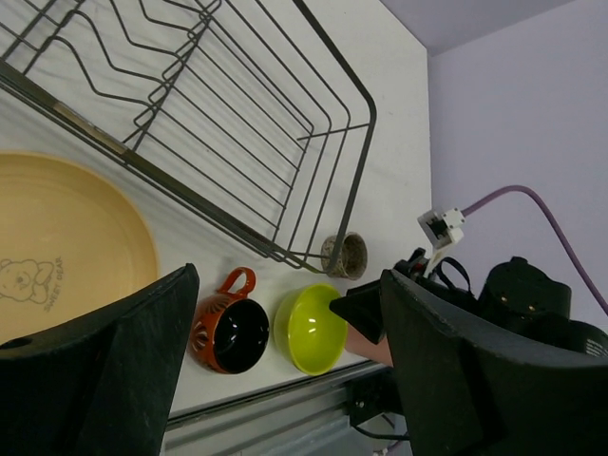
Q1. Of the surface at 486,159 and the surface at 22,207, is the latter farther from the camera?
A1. No.

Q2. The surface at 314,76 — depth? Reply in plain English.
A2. It's 22.7 inches away.

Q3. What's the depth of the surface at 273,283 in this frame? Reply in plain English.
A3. Maybe 19.2 inches.

